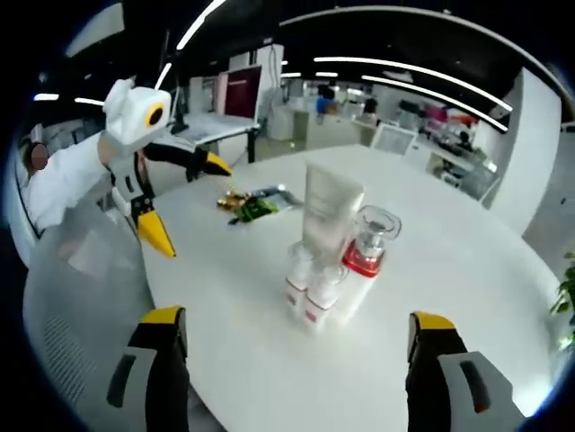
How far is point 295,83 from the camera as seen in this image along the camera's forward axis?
3.649 metres

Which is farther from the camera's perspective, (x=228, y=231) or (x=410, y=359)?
(x=228, y=231)

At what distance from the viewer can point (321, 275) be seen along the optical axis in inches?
6.36

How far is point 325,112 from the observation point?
2.584m

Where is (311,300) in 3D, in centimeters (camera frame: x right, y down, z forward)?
(1.2, 7.4, 17.7)

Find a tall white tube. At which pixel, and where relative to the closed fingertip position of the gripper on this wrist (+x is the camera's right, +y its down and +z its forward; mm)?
(328, 211), offset (15, -68, 44)

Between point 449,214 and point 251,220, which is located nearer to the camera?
point 251,220

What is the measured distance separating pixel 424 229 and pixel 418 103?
4.662 m

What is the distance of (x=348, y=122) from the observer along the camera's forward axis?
7.740 feet

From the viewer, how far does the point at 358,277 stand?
0.529 feet

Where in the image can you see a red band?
[364,256]

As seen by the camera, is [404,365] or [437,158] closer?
[404,365]

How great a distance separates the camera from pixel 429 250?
1.190ft

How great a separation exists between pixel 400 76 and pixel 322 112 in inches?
104.37

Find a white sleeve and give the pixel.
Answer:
[63,180]

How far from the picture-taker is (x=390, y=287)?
285mm

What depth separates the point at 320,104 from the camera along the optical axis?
256.1cm

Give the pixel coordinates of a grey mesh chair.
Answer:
(72, 306)

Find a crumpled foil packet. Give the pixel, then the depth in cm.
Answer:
[256,202], 44.9 cm

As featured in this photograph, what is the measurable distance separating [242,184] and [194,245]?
255 millimetres

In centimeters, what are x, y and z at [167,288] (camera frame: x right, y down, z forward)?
(-21.3, 10.2, 24.3)

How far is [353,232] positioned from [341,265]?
31mm
